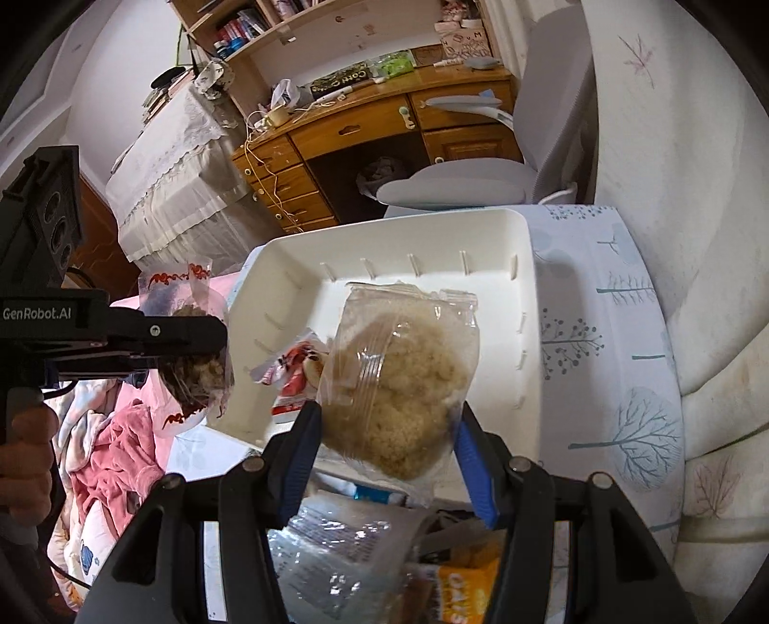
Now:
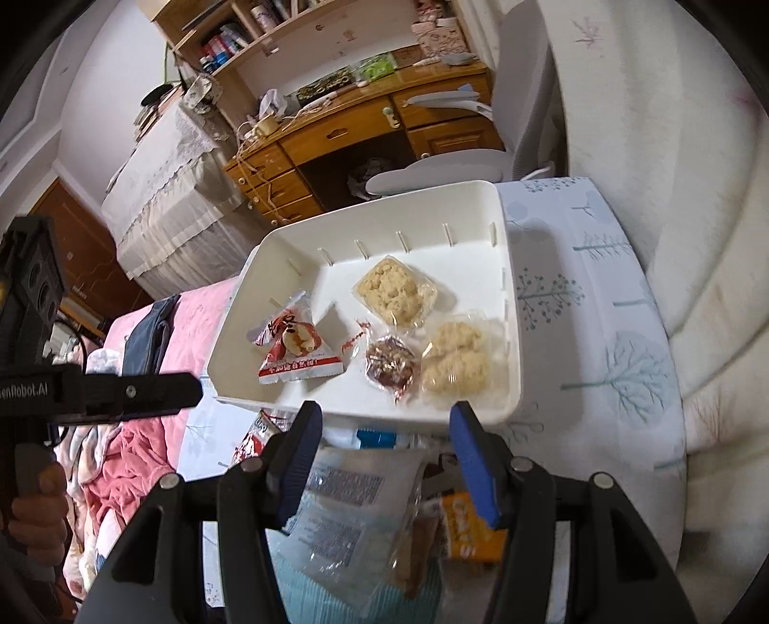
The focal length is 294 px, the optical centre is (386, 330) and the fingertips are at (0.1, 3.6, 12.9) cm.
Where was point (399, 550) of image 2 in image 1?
[392, 607]
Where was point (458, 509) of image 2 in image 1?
[454, 582]
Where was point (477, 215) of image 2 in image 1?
[500, 245]
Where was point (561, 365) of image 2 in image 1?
[573, 421]
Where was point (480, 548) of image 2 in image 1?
[472, 619]
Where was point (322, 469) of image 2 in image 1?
[315, 516]
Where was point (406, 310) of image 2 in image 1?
[414, 346]
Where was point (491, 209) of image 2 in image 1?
[517, 241]
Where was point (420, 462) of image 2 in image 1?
[417, 517]
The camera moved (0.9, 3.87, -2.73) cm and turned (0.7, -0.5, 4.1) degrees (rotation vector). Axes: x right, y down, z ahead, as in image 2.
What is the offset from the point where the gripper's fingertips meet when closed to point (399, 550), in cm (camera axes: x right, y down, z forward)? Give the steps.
In image 1: (392, 607)
Lens distortion: too large to triangulate
Estimated depth ≈ 15.1 cm
Right of the camera ≈ 0.8 cm
Down from the camera ≈ 14.2 cm
From the fingertips = (right, down, depth) - fingertips = (0.8, 14.2, 15.1) - (0.1, 3.6, 12.9) = (0.7, 10.6, 2.2) cm
If I closed now, would that point be between the fingertips? no
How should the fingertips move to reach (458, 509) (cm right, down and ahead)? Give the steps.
In image 1: (454, 582)
Lens distortion: too large to triangulate
Estimated depth ≈ 14.5 cm
Right of the camera ≈ 4.2 cm
Down from the camera ≈ 10.5 cm
From the fingertips = (right, down, depth) - fingertips = (4.2, 10.5, 14.5) - (0.1, 3.6, 12.9) = (4.1, 6.9, 1.6) cm
If I closed now, would that point be between the fingertips? no
